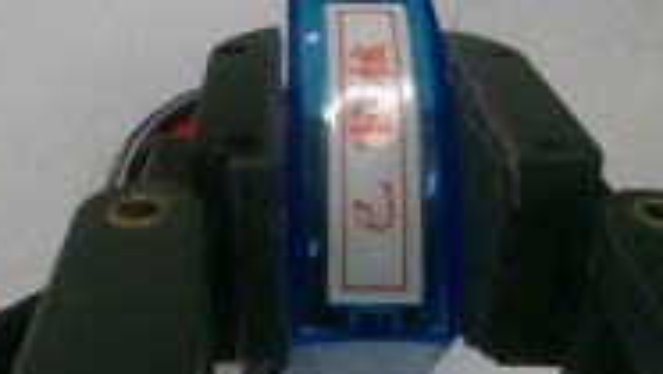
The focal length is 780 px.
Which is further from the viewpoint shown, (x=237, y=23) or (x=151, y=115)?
(x=237, y=23)

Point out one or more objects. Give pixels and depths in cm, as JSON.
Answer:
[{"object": "blue plastic stamp", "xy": [365, 187], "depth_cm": 8.4}]

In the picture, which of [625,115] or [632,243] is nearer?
[632,243]

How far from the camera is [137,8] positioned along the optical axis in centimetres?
21.4

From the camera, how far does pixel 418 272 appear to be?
0.086 m

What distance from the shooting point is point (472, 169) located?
0.088 metres

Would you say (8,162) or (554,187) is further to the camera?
(8,162)

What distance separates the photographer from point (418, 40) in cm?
8.7

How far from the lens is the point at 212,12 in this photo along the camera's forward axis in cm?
21.7

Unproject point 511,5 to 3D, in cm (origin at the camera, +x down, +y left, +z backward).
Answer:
(-5.4, -5.4, -23.2)

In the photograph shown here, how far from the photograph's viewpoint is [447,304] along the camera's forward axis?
90 mm

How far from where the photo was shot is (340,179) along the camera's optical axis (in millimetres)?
84

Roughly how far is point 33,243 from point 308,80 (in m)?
0.122

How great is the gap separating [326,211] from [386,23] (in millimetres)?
22

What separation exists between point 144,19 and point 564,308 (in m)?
0.162

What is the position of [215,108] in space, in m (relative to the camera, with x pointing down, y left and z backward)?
(-0.009, 0.013, -0.086)

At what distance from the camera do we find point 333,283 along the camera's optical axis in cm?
8.6

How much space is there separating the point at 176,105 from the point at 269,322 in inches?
4.41
